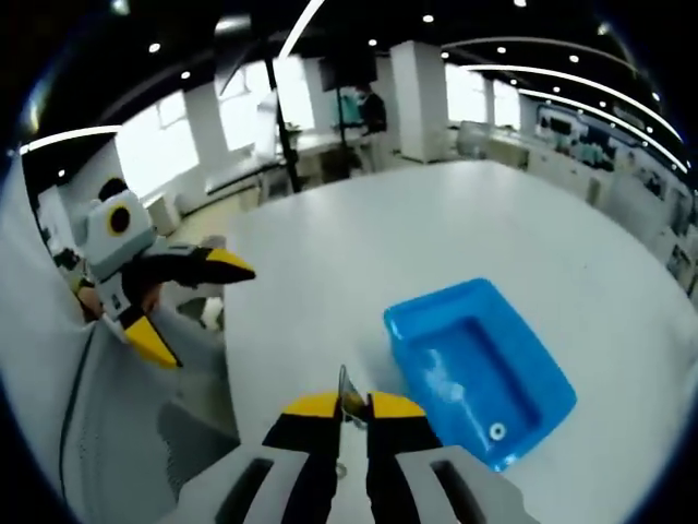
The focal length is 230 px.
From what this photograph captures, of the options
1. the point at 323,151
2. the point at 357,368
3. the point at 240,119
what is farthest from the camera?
the point at 240,119

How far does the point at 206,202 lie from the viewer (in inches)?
136.09

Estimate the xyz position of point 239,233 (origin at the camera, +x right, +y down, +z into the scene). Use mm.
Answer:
(-281, -115, 521)

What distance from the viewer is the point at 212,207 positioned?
133.21 inches

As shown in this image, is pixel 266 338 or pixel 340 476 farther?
pixel 266 338

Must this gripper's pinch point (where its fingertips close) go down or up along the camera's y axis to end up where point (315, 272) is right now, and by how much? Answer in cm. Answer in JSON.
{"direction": "up", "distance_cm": 7.3}

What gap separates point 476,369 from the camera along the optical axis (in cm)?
19.7

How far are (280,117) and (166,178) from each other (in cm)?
390.0

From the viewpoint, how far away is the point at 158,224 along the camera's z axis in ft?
9.065

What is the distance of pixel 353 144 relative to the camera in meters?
1.855

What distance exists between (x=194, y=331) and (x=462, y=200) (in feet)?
2.000

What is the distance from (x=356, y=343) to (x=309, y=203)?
0.453 meters

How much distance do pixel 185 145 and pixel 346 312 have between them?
4.389 m

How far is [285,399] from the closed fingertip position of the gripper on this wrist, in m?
0.120

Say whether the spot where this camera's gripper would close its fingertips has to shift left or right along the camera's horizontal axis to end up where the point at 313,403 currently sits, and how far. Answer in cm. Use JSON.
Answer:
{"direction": "left", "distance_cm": 2.0}

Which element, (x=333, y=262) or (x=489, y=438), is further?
(x=333, y=262)

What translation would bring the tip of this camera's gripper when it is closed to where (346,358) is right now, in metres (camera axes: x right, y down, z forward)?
(-0.010, 0.022, 0.109)

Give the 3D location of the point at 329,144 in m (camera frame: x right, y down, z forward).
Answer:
(-0.197, -1.186, 1.788)

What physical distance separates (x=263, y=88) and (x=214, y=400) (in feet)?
14.275

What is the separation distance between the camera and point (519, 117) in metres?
3.404

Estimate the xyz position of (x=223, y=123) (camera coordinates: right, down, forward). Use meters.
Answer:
(-2.170, -2.610, 2.786)

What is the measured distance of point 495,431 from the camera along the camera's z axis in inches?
5.58

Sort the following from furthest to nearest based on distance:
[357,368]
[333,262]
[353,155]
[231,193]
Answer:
[231,193]
[353,155]
[333,262]
[357,368]

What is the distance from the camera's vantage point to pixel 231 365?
23.7 centimetres

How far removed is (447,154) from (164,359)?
168.07 inches

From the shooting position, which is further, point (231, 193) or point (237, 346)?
point (231, 193)

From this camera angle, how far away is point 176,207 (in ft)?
10.484
